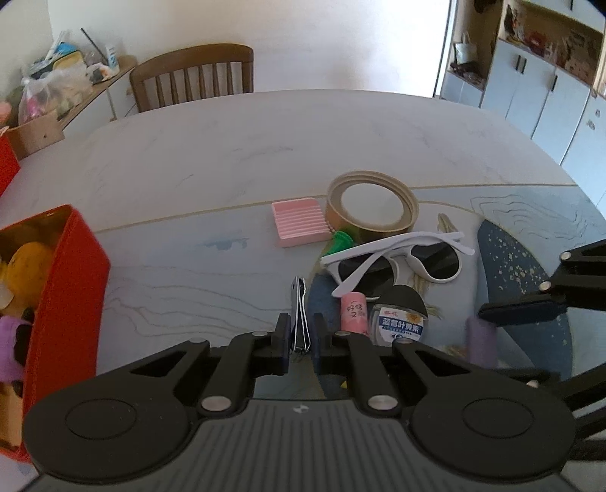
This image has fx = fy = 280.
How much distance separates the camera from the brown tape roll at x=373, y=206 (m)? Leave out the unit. 0.221
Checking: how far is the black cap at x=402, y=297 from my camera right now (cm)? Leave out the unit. 17.3
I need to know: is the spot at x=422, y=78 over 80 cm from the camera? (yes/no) Yes.
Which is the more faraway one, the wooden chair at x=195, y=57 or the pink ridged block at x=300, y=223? wooden chair
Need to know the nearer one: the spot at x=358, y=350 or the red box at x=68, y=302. spot at x=358, y=350
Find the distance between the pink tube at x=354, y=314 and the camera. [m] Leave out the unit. 0.164
